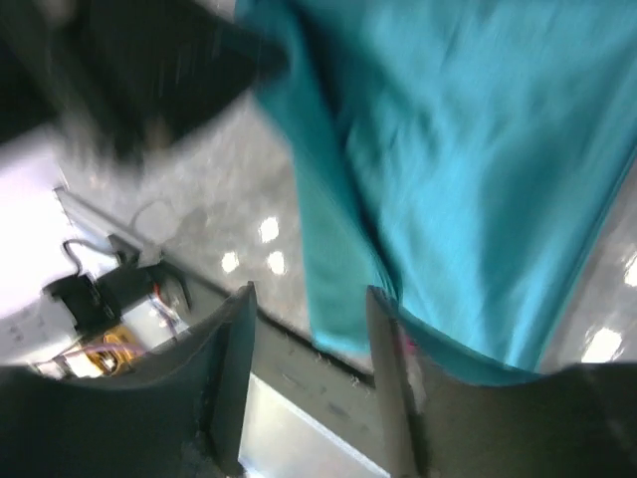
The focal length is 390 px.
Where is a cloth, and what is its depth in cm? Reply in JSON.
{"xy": [461, 131], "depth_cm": 18.3}
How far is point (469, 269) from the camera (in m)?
0.213
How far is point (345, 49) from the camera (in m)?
0.198
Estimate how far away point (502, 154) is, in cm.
17.5
